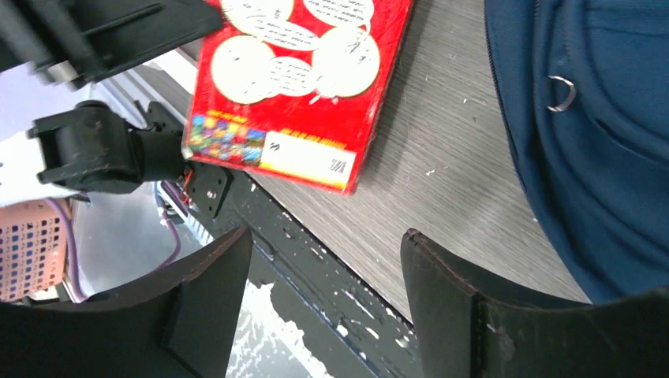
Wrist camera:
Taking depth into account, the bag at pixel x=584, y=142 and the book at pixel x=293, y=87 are 17.9 centimeters apart.
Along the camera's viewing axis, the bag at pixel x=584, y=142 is 11.9 centimeters out.
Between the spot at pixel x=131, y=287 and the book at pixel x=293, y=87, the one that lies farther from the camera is the book at pixel x=293, y=87.
